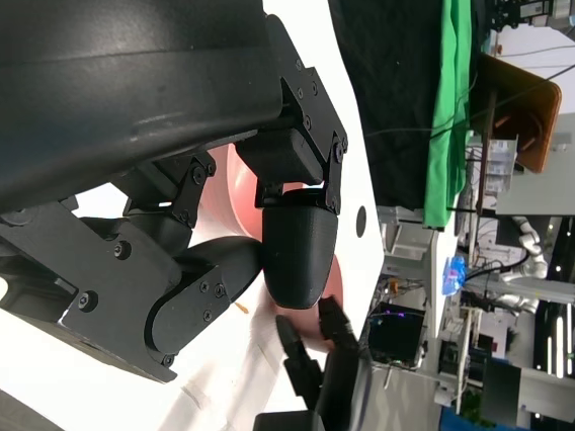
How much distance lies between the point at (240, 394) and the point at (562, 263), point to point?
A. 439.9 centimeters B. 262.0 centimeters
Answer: A. 439.9 centimeters
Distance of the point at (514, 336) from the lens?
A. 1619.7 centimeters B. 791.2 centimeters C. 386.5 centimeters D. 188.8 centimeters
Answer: C. 386.5 centimeters
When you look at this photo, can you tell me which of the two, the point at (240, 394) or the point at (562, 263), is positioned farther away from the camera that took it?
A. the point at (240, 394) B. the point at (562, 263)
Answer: B. the point at (562, 263)
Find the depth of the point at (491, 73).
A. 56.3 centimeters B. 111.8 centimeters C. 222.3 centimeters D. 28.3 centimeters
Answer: B. 111.8 centimeters
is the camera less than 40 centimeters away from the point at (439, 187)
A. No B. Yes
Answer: A. No
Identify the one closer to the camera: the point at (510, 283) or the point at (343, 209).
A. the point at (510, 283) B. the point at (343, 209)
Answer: B. the point at (343, 209)
